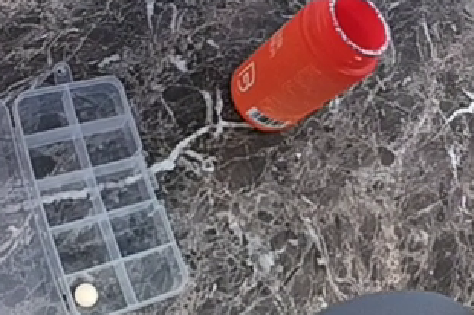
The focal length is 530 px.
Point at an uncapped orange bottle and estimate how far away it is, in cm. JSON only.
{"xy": [308, 61], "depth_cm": 27.9}
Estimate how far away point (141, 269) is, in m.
0.28
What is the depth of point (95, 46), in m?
0.31
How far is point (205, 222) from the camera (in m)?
0.31
